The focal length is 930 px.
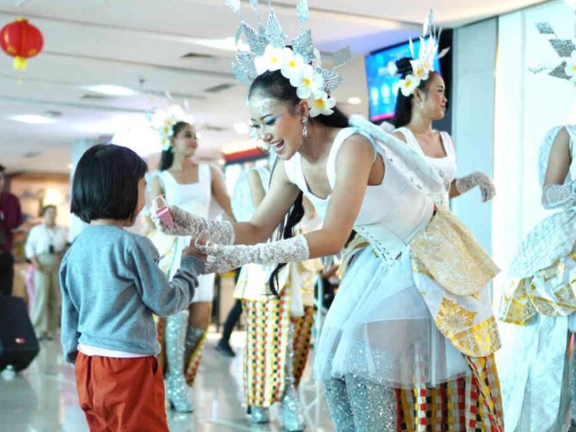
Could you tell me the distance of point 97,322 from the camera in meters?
2.40

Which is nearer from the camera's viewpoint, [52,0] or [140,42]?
[52,0]

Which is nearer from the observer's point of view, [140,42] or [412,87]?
[412,87]

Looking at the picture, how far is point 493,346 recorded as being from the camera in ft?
8.67

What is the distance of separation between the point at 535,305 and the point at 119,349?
65.6 inches

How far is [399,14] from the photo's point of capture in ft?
21.0

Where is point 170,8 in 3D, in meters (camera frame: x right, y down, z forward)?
(-0.79, -1.39, 6.24)

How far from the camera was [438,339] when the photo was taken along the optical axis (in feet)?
8.46

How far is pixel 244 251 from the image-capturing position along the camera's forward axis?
2.15 m

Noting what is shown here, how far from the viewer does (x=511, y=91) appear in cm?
627

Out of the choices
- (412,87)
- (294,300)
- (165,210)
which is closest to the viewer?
(165,210)

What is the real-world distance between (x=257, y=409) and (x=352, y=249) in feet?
6.34

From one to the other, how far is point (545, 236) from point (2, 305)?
397 cm

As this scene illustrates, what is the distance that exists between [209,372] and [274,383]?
7.50 feet

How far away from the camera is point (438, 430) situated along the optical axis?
268 cm

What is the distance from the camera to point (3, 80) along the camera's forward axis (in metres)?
9.08

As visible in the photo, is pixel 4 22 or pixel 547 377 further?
pixel 4 22

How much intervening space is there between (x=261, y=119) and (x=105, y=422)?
892 millimetres

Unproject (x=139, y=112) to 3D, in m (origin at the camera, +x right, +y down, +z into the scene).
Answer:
(-1.76, -1.23, 11.07)

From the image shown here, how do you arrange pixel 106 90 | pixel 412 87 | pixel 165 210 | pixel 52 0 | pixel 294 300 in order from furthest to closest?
pixel 106 90 → pixel 52 0 → pixel 294 300 → pixel 412 87 → pixel 165 210

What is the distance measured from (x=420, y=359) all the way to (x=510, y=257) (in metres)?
3.83

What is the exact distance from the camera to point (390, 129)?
3.92 m

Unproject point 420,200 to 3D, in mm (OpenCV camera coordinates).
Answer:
(367, -42, 2575)
